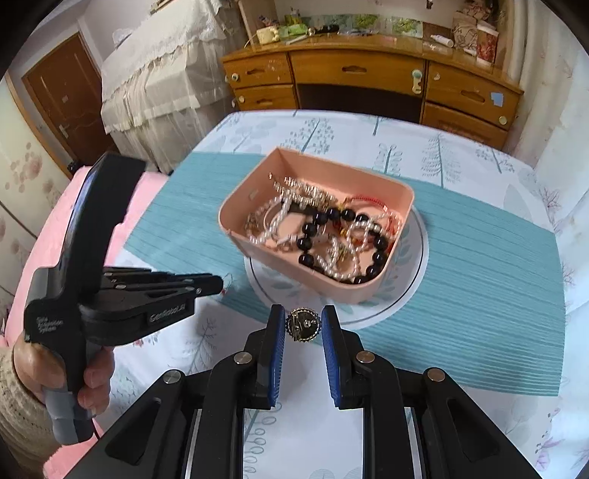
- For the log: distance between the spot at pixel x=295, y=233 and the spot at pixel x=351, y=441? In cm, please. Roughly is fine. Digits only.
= 22
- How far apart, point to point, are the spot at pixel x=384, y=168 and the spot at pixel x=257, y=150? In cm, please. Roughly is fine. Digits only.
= 21
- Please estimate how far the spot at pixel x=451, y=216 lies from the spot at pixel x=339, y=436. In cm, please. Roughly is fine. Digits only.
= 27
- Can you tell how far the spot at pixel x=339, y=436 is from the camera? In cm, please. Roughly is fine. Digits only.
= 14
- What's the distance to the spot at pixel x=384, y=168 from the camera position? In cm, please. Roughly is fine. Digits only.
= 29
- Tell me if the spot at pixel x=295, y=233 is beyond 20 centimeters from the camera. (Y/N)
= Y.
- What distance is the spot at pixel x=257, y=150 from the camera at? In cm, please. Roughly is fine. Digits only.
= 37
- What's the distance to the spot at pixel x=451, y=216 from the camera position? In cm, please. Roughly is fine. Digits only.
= 23
